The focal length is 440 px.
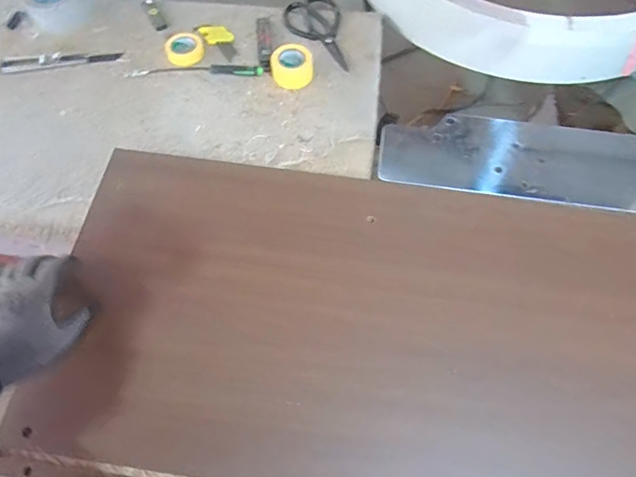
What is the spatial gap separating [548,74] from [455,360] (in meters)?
0.500

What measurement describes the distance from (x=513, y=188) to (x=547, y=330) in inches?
7.91

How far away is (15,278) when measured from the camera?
0.491 meters

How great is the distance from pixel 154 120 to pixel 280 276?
34.8cm

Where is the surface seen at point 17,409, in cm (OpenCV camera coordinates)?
(-33.7, 19.1, 49.8)

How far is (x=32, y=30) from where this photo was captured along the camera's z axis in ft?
2.578

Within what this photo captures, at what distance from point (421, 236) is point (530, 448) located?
270 mm

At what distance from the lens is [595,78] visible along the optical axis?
719 mm

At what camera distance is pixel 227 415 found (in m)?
0.504

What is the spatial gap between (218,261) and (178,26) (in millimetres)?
477

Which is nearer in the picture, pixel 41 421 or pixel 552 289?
pixel 41 421

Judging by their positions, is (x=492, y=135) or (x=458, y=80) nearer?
(x=492, y=135)

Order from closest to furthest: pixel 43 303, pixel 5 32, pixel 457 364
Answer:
1. pixel 43 303
2. pixel 457 364
3. pixel 5 32

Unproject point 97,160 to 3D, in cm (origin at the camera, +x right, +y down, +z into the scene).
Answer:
(-32.9, -11.7, 66.4)

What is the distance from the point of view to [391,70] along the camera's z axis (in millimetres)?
1902

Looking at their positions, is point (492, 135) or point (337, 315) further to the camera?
point (492, 135)

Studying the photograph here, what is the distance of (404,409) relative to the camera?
0.501 meters

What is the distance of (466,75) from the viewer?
1843 millimetres

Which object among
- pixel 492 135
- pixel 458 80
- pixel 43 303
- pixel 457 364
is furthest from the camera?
pixel 458 80

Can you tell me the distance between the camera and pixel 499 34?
673mm

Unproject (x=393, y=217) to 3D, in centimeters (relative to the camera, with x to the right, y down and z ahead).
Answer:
(10.3, -2.9, 60.5)

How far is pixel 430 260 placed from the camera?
0.565 m

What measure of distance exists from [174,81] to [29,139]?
0.244 metres
